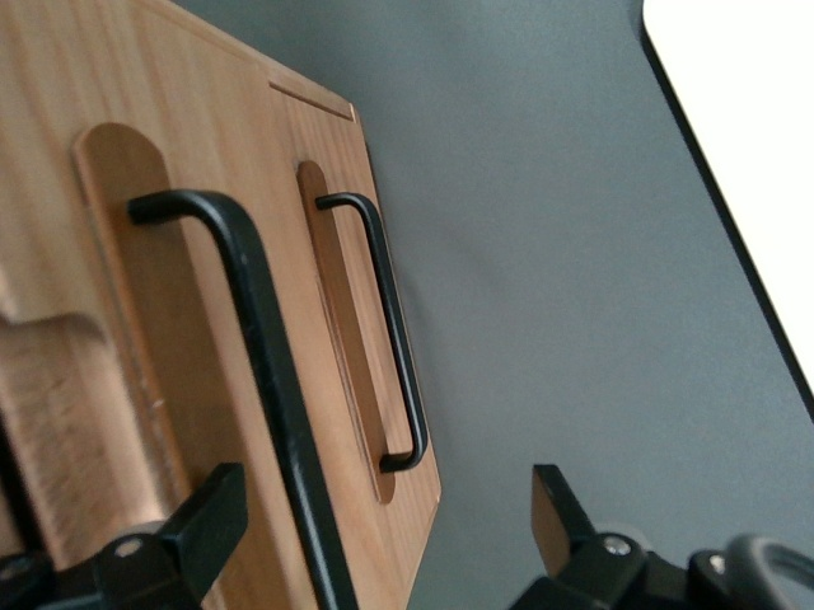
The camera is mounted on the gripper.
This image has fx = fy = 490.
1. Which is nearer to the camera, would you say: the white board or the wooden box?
the wooden box
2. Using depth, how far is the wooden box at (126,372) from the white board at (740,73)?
about 39.9 centimeters
